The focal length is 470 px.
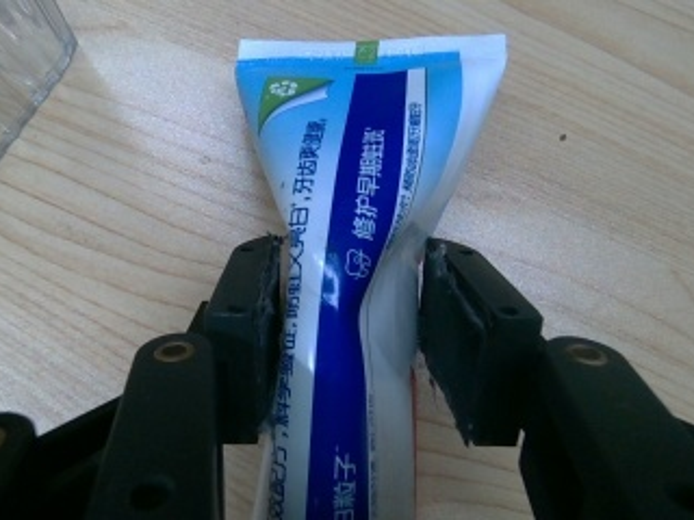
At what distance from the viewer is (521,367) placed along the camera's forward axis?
7.2 centimetres

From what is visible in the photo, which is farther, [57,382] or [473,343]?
[57,382]

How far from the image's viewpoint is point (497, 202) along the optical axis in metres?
0.126

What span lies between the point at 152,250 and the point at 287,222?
0.143 feet

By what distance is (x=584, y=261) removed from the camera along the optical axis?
0.127m

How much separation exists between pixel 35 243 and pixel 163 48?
0.059 m

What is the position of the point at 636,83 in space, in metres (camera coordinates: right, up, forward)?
(0.082, 0.050, 0.139)

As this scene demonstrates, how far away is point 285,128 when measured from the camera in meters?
0.091

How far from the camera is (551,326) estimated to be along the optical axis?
0.123 metres

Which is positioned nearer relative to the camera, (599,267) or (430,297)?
(430,297)

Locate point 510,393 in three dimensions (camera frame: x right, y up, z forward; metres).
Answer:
(0.025, -0.020, 0.074)

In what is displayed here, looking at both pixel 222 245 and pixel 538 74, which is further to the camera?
pixel 538 74

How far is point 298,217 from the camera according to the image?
8.6 centimetres

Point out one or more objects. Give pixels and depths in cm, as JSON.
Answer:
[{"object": "toothpaste tube", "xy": [365, 217], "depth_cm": 8.5}]

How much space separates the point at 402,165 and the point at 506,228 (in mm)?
50

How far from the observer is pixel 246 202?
0.380 feet

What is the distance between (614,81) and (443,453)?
11.3cm

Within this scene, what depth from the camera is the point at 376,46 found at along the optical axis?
102 millimetres
